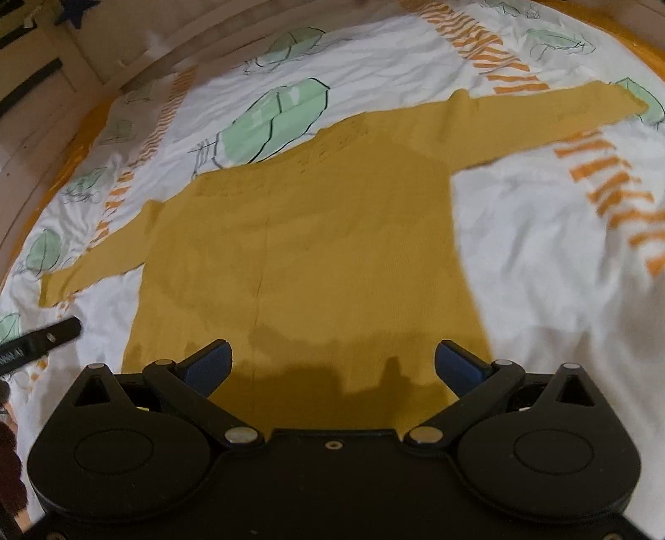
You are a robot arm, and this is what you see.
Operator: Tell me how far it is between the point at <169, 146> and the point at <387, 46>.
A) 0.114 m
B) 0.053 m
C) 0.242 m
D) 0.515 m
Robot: D
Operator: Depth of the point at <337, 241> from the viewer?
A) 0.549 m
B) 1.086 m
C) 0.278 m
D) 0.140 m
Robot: C
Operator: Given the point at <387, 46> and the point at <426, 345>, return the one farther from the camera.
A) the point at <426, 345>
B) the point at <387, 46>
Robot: B
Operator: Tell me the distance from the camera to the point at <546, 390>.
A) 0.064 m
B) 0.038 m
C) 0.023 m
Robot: A
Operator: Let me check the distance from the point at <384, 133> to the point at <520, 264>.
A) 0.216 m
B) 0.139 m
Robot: A
